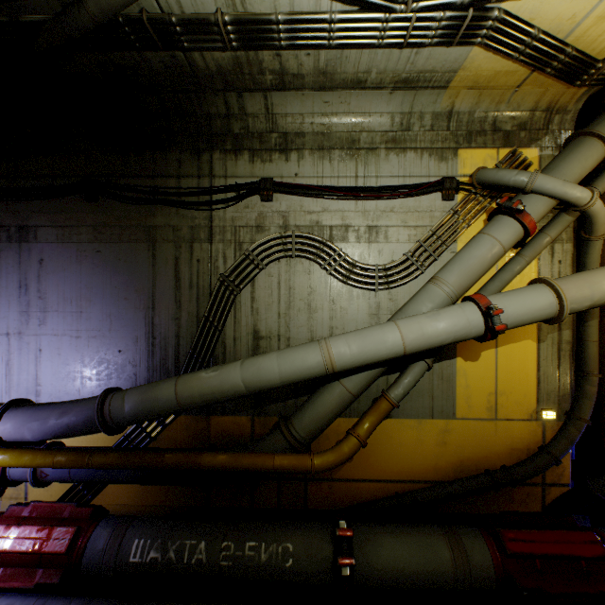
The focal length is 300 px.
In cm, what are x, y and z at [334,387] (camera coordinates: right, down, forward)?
(46, 123, 440)

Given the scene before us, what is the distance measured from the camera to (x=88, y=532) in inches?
161

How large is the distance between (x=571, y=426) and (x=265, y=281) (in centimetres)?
539

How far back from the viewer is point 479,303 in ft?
12.5

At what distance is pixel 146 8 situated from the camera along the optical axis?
3369 mm

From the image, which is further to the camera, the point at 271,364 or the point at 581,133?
the point at 581,133

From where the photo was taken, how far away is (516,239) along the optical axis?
4.34 meters

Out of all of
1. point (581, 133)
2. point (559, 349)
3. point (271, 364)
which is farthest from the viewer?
point (559, 349)

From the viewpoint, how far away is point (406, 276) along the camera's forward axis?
5.00 metres

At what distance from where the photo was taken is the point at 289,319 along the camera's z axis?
511cm

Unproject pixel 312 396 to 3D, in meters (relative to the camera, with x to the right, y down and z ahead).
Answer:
(0.15, 1.41, 4.54)

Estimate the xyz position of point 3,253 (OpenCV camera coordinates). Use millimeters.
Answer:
(-5181, -843, 5238)

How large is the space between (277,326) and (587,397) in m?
5.01

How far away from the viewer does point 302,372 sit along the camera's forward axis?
3891 millimetres

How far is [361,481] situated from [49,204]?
7.12 m

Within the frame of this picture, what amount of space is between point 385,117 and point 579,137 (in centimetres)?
280

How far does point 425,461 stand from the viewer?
505cm

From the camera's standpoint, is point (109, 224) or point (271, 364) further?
point (109, 224)

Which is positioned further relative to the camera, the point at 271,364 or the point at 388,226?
the point at 388,226

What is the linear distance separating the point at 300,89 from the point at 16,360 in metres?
6.54

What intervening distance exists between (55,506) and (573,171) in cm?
885

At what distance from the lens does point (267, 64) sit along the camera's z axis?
13.7 ft

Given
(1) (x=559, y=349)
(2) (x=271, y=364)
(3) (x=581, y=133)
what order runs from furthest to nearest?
(1) (x=559, y=349) > (3) (x=581, y=133) > (2) (x=271, y=364)
